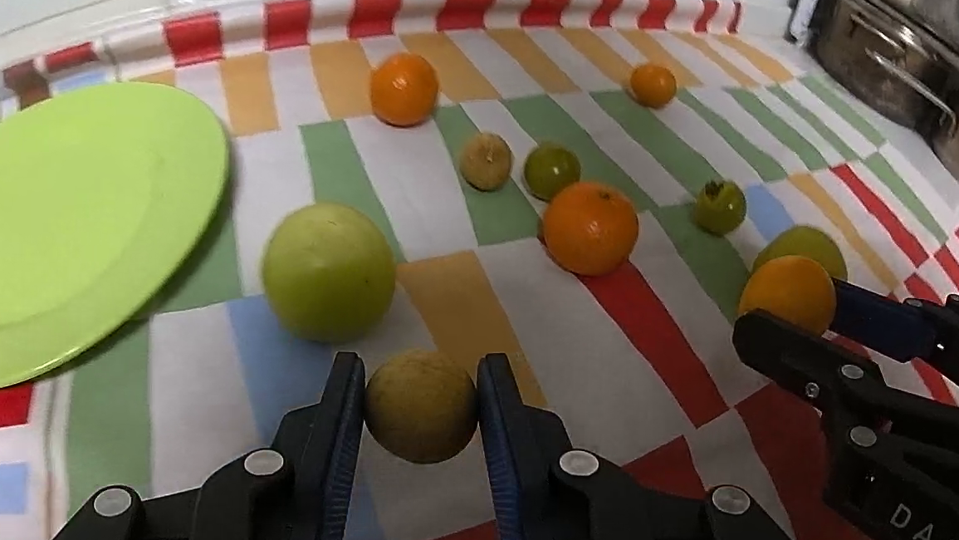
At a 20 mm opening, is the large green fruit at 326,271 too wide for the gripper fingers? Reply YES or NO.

YES

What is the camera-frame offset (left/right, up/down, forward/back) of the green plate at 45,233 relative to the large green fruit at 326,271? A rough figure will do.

161 mm left, then 13 mm up, then 45 mm forward

